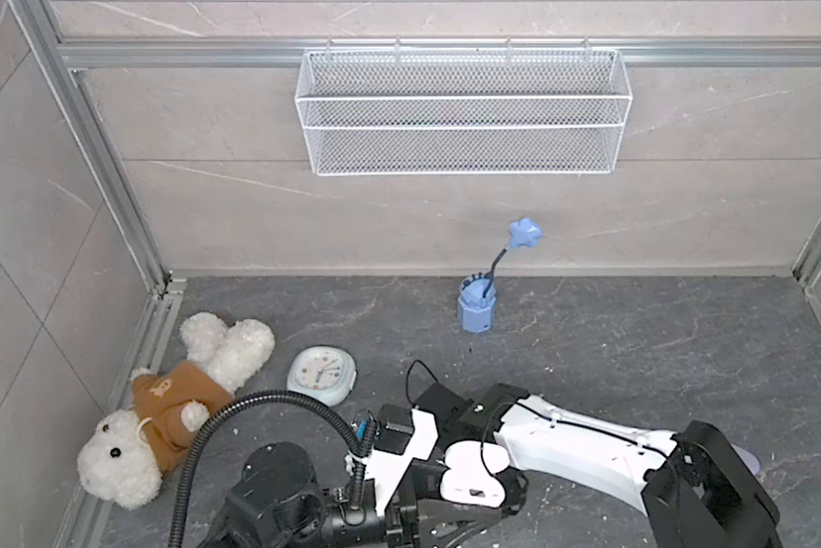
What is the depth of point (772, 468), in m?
0.99
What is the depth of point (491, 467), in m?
0.61
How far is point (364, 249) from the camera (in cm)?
123.7
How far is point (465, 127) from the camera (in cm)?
89.9
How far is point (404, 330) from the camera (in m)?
1.15
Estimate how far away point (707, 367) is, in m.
1.11
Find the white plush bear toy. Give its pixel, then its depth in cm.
(225, 356), 97.9 cm
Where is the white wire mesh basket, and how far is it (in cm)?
(556, 121), 89.9 cm
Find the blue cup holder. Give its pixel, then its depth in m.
(477, 302), 1.094 m
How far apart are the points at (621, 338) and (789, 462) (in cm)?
31.5
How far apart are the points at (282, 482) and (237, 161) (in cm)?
71.1
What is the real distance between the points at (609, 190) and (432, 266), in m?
0.35
